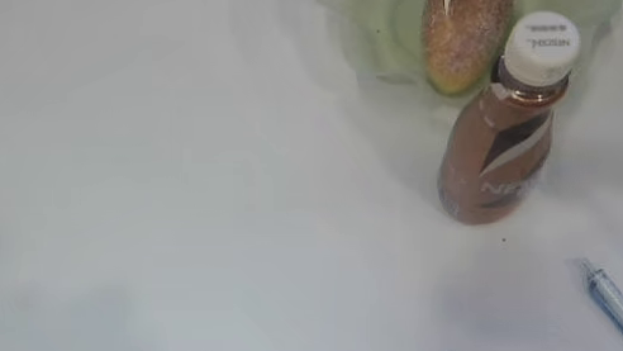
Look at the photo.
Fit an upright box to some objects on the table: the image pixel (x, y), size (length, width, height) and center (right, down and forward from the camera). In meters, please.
1. brown plastic bottle: [498, 146]; [0.045, 0.043, 0.162]; [0.105, -0.014, 0.359] m

